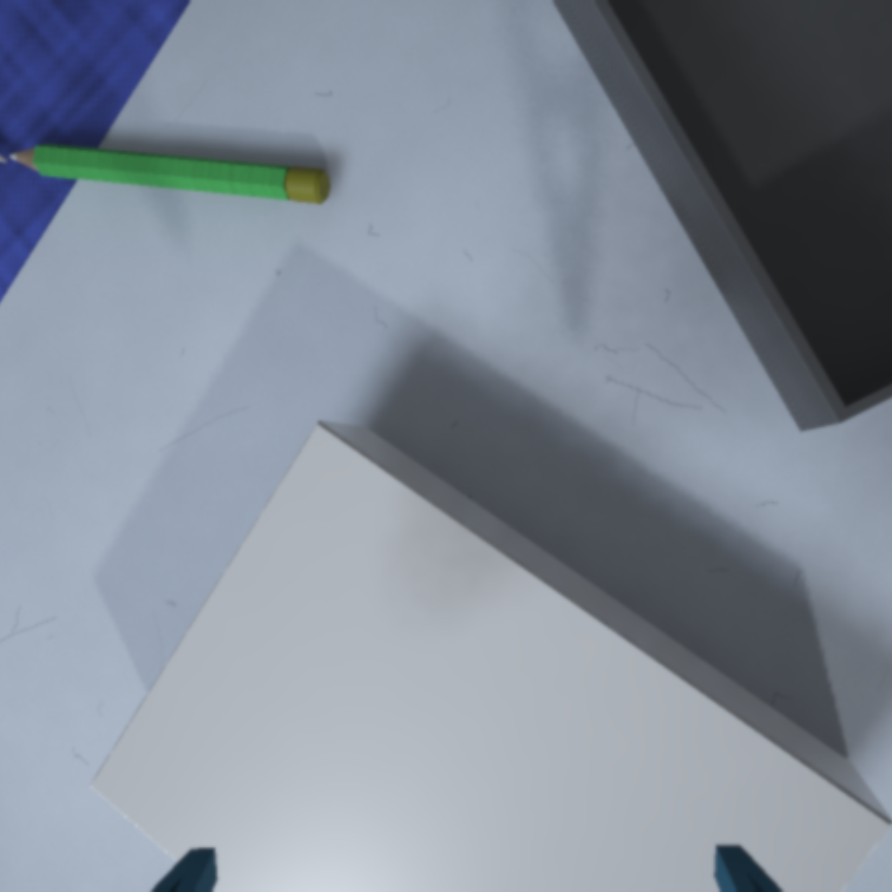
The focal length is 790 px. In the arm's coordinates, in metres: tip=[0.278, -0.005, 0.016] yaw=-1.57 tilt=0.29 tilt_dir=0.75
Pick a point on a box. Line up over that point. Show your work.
Box: pixel (458, 716)
Going straight down, the gripper lands at: (505, 768)
Error right in the picture ~ -0.010 m
Error up in the picture ~ 0.010 m
Picture right, in the arm's axes = (cos(yaw), sin(yaw)) = (cos(-1.57), sin(-1.57)) = (0.001, -1.000)
Picture up, in the arm's axes = (-sin(yaw), cos(yaw)) = (1.000, 0.001)
Move = error right * picture right + error up * picture up = -0.010 * (0.001, -1.000) + 0.010 * (1.000, 0.001) = (0.010, 0.010) m
Target = tip + move = (0.278, -0.005) + (0.010, 0.010) = (0.288, 0.005) m
Length of the move = sqrt(0.010**2 + 0.010**2) = 0.014 m
Lined up before the move (within 0.02 m)? 0.014 < 0.02, so yes
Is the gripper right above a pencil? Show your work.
Pencil: pixel (179, 171)
Going straight down, the gripper lands at: (505, 768)
Error right in the picture ~ -0.088 m
Error up in the picture ~ 0.140 m
Picture right, in the arm's axes = (cos(yaw), sin(yaw)) = (cos(-1.57), sin(-1.57)) = (0.001, -1.000)
Picture up, in the arm's axes = (-sin(yaw), cos(yaw)) = (1.000, 0.001)
Move = error right * picture right + error up * picture up = -0.088 * (0.001, -1.000) + 0.140 * (1.000, 0.001) = (0.140, 0.088) m
Target = tip + move = (0.278, -0.005) + (0.140, 0.088) = (0.418, 0.083) m
Length of the move = sqrt(0.140**2 + 0.088**2) = 0.165 m
Lined up (within 0.02 m)? 0.165 >= 0.02, so no
